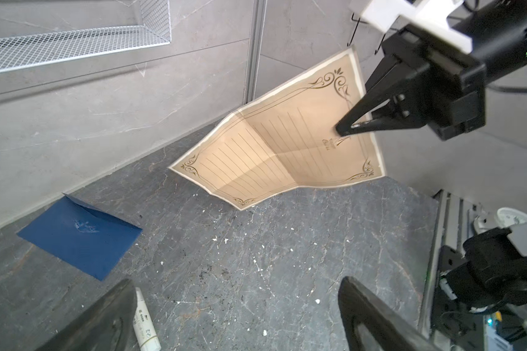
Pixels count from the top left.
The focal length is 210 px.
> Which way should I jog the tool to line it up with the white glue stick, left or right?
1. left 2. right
1. left
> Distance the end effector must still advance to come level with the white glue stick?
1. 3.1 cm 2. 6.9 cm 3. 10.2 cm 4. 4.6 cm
3. 10.2 cm
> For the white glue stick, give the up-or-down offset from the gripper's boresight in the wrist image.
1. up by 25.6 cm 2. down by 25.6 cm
2. down by 25.6 cm
